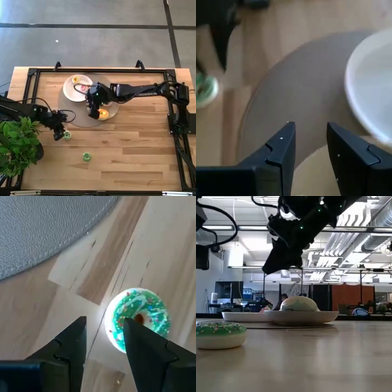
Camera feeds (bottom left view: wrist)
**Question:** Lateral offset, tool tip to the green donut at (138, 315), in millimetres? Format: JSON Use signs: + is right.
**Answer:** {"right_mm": 24}

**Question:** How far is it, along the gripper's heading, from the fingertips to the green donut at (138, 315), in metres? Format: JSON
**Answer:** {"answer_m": 0.021}

